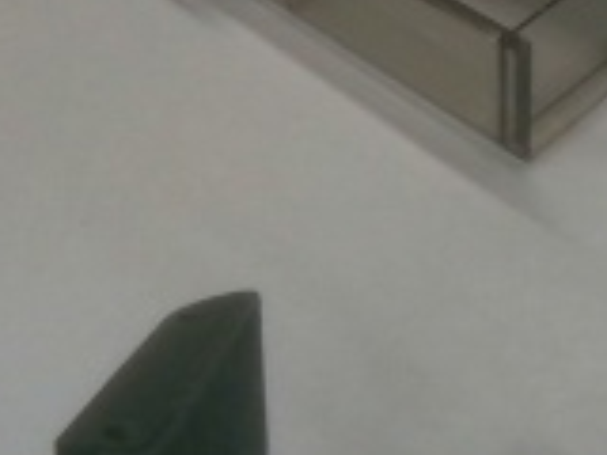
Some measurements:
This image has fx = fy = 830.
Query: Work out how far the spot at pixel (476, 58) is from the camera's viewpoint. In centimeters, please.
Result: Looks like 16.4 centimeters.
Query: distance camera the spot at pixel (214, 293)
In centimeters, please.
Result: Roughly 16.5 centimeters.
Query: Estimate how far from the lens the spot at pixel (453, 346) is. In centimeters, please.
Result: Roughly 14.8 centimeters from the viewpoint.
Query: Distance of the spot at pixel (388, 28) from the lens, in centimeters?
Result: Somewhere near 18.3 centimeters.
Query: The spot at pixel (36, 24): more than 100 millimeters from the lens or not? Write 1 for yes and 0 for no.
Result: 1
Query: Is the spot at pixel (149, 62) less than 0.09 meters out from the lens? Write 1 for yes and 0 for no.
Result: 0
